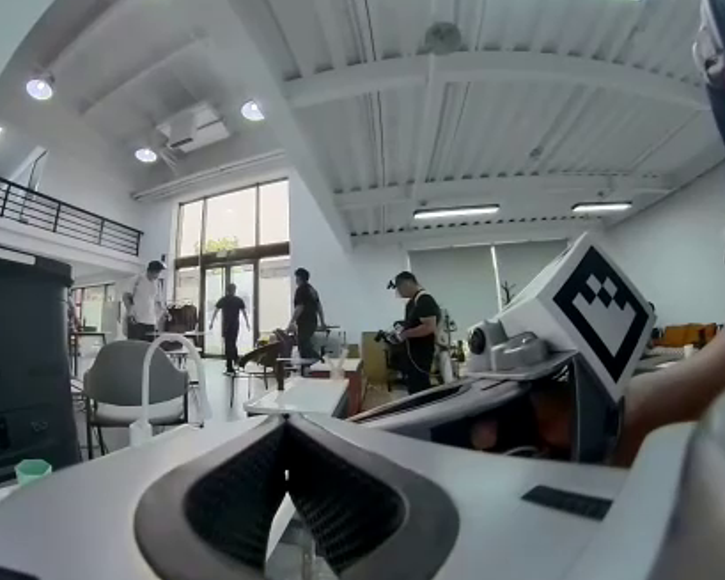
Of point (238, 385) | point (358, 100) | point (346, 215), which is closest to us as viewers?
point (358, 100)

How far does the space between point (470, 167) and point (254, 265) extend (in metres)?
4.407

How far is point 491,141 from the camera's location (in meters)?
2.633

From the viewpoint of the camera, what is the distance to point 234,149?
4.907 meters

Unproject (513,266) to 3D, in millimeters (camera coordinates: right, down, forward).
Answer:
(2933, -420, 5184)

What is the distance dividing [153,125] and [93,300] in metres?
4.676

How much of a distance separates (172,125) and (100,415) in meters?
5.746

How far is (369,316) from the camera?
5.087 meters

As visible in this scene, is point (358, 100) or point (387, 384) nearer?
point (358, 100)

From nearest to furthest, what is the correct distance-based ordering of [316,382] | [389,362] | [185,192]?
[316,382] → [389,362] → [185,192]

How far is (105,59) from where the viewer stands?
2146 mm

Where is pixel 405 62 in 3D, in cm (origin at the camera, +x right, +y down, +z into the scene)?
(38.2, -151.1, 153.9)

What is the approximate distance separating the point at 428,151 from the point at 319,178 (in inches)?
46.48

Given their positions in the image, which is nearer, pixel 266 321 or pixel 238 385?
pixel 238 385

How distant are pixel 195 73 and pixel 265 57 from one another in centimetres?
362.3

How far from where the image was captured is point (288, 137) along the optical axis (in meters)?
1.939

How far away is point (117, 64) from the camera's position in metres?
2.350

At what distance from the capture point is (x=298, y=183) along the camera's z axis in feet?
17.661

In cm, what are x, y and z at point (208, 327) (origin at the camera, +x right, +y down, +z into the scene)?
(-338.2, 87.6, 526.5)

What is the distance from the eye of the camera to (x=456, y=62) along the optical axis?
4.953 ft

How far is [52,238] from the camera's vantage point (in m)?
2.946

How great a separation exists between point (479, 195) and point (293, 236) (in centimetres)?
344.5

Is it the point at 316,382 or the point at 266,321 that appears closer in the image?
the point at 316,382
